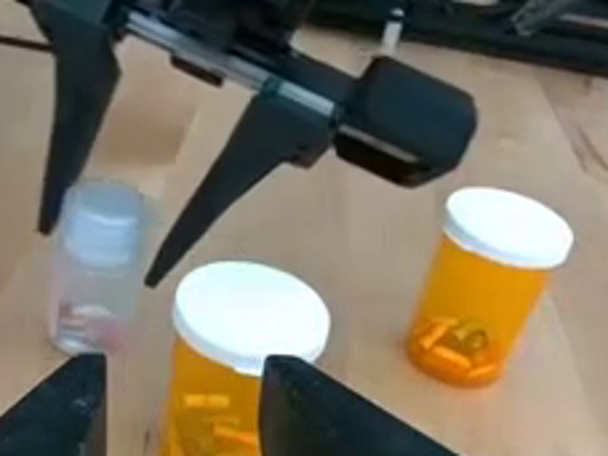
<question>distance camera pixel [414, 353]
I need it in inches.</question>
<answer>14.5 inches.</answer>
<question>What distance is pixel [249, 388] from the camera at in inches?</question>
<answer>9.6 inches.</answer>
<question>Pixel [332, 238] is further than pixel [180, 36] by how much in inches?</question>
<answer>6.0 inches.</answer>
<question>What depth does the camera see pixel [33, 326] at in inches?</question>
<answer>12.7 inches.</answer>
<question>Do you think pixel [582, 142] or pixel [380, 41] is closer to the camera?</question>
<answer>Pixel [582, 142].</answer>
